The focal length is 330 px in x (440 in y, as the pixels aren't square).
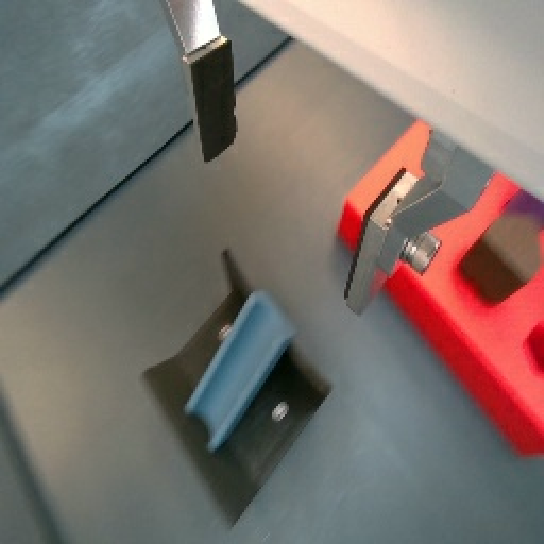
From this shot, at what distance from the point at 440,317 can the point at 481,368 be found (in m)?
0.044

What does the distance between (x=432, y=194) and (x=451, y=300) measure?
0.224 meters

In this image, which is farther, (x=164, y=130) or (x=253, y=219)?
(x=164, y=130)

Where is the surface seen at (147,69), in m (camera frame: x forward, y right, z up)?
(0.380, -0.136, 0.176)

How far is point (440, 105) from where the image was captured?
0.070m

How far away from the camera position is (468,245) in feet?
0.994

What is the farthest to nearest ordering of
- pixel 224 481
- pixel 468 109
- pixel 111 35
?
1. pixel 111 35
2. pixel 224 481
3. pixel 468 109

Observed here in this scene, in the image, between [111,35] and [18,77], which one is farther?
[111,35]

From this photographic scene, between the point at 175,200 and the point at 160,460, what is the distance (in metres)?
0.207

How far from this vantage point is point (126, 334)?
0.335 metres

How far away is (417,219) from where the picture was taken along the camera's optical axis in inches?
4.07

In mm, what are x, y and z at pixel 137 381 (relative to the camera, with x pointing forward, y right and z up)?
(321, -125, -80)

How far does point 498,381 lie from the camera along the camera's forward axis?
10.66 inches

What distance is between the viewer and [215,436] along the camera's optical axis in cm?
27.4

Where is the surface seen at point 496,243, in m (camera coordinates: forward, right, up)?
(0.248, 0.174, 0.016)

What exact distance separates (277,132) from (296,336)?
195 mm

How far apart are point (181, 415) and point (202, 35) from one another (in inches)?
8.84

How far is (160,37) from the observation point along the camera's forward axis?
38.1 centimetres

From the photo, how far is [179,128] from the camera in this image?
1.330 feet

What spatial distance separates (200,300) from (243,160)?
14.0cm

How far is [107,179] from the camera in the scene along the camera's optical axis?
1.237ft

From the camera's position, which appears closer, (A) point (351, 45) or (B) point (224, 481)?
(A) point (351, 45)

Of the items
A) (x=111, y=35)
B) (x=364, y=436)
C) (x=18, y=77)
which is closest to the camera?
(x=364, y=436)
